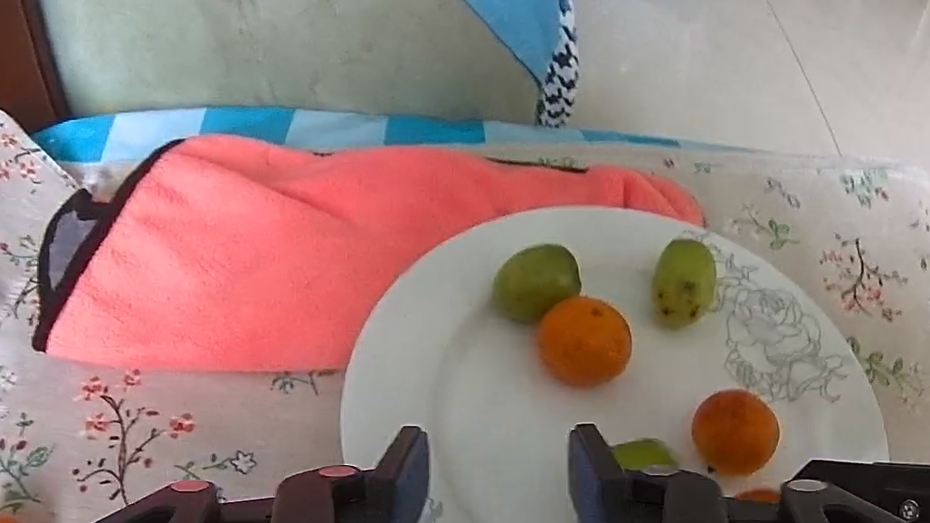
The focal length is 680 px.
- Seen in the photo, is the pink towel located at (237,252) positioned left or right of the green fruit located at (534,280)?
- Left
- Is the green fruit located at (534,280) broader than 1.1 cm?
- Yes
